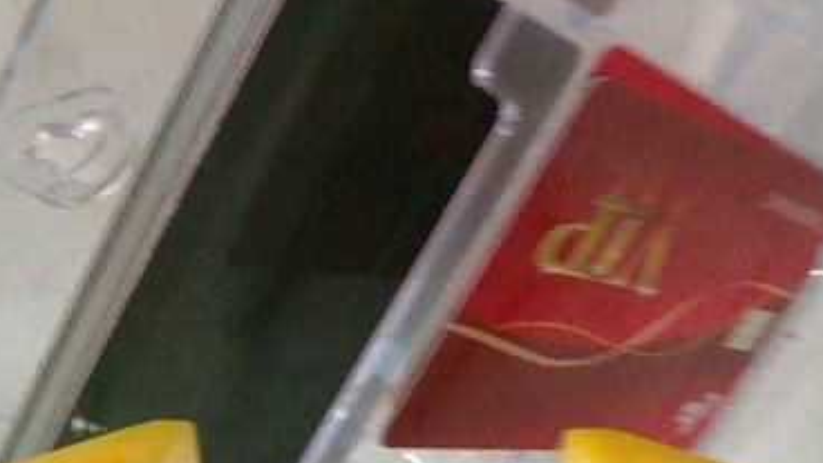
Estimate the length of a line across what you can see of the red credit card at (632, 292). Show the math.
True size ≈ 5.6 cm
Endpoints: (542, 448), (734, 119)
Size in pixels = √((734 − 542)² + (448 − 119)²) = 381 px
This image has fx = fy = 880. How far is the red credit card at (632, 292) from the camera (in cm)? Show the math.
Distance from the camera = focal length × true size / size in pixels = 880 × 5.6 / 381 = 12.9 cm
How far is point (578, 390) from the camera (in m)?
0.129
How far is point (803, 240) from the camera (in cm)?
14.6
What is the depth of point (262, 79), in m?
0.099
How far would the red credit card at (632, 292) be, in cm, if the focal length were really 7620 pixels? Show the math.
Distance from the camera = focal length × true size / size in pixels = 7620 × 5.6 / 381 = 112.0 cm
